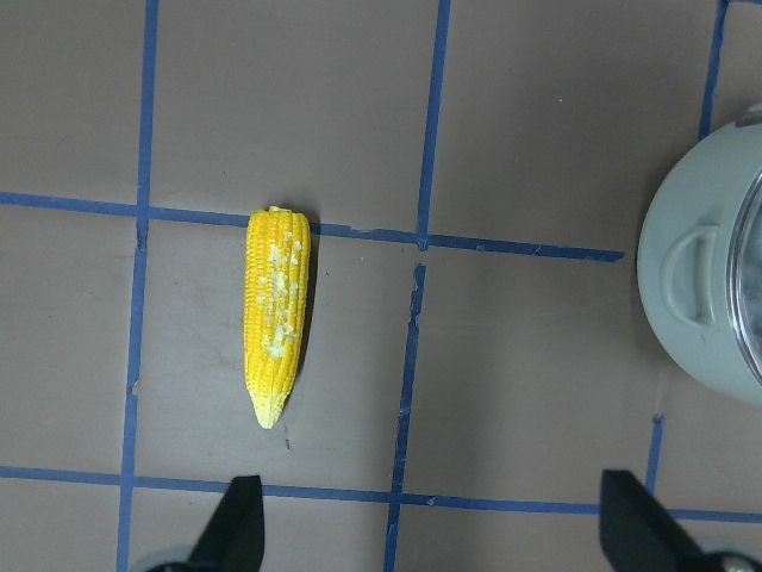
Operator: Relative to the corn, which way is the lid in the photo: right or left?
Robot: right
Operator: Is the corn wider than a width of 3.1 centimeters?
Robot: yes
